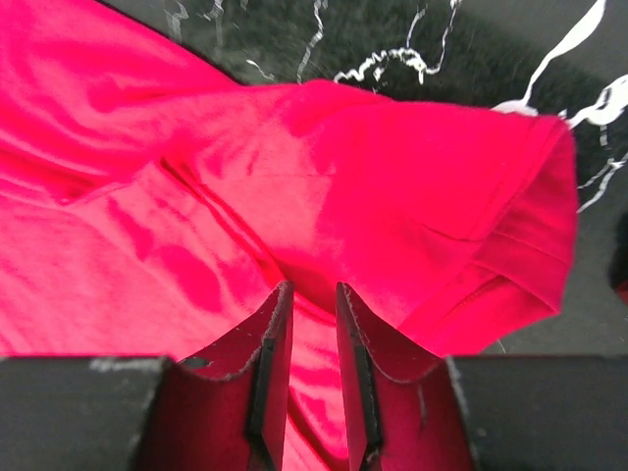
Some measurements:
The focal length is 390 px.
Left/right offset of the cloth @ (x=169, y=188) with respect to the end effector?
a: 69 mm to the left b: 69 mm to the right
a
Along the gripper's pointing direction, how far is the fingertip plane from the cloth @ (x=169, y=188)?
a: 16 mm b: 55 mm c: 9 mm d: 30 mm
b
